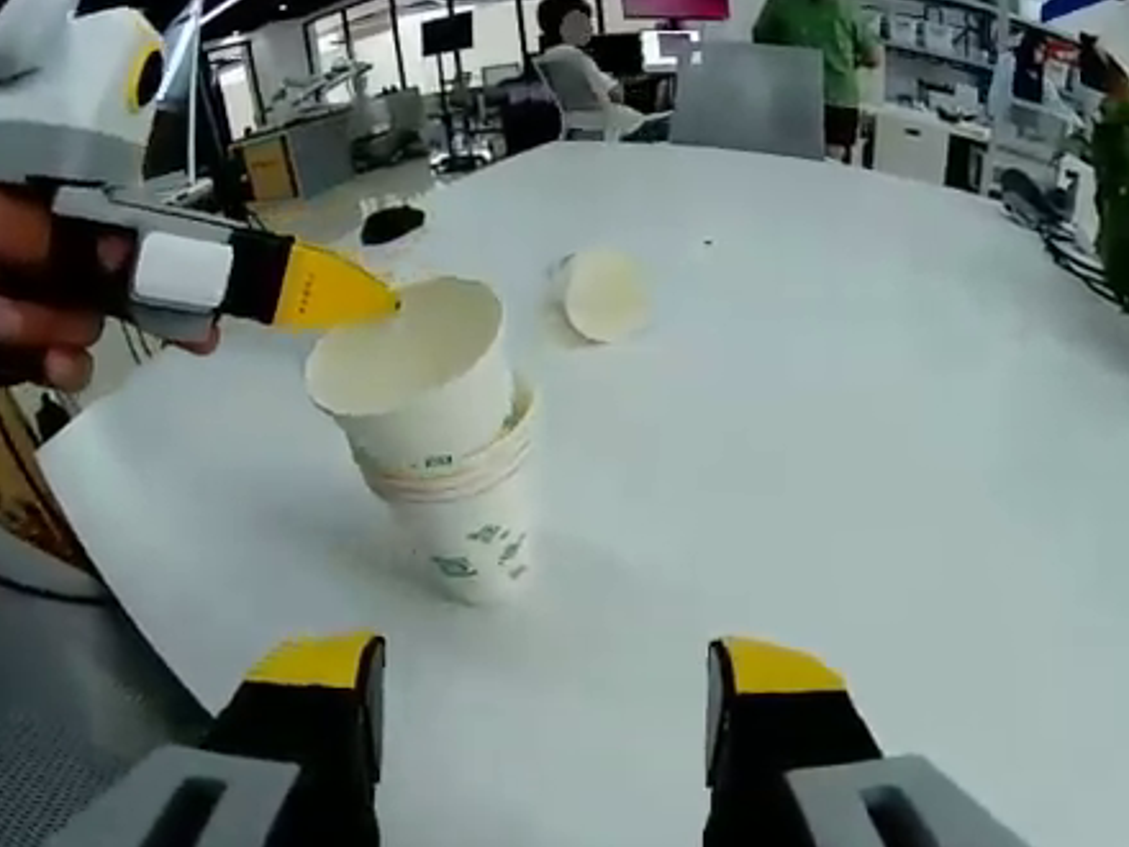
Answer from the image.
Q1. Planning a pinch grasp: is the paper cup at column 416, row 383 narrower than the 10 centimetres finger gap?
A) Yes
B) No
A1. A) Yes

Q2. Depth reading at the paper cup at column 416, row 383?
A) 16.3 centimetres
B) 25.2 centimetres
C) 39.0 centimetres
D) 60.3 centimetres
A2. A) 16.3 centimetres

